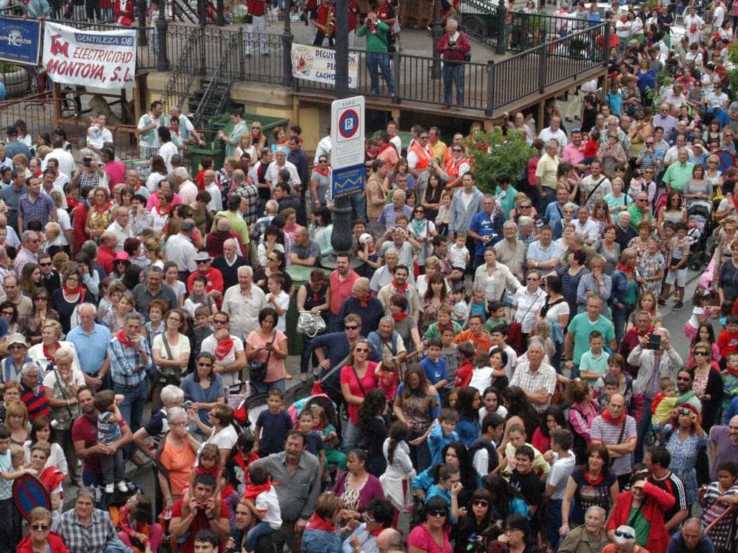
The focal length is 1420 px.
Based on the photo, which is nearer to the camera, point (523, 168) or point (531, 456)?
point (531, 456)

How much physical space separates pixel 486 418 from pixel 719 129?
11.1 meters

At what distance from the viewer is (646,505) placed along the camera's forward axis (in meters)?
10.3

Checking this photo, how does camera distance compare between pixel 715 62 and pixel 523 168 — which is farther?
pixel 715 62

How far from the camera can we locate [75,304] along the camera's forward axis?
44.8 ft

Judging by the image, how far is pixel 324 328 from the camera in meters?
14.1

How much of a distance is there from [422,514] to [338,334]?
10.1 feet

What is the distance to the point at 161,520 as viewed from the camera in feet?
35.3

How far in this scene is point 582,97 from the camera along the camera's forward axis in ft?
83.4

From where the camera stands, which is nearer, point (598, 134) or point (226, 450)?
point (226, 450)

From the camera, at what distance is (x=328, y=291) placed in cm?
1413

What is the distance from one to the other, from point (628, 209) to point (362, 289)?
15.4 ft

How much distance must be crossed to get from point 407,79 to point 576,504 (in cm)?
1301

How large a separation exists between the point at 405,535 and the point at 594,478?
74.4 inches

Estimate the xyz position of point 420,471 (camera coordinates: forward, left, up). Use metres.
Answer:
(11.74, -0.43, -1.62)

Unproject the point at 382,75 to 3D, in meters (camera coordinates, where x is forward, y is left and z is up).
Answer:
(22.57, -0.21, 3.20)

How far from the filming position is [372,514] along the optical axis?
9752 millimetres

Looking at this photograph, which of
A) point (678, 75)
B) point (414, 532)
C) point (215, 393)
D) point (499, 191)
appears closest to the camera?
point (414, 532)

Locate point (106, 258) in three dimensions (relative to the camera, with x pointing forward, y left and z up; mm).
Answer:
(14703, 2729, 192)

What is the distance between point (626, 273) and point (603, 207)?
1386mm

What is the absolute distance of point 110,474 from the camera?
446 inches

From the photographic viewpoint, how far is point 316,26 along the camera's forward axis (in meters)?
24.5

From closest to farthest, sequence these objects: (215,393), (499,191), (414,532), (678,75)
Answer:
(414,532) → (215,393) → (499,191) → (678,75)
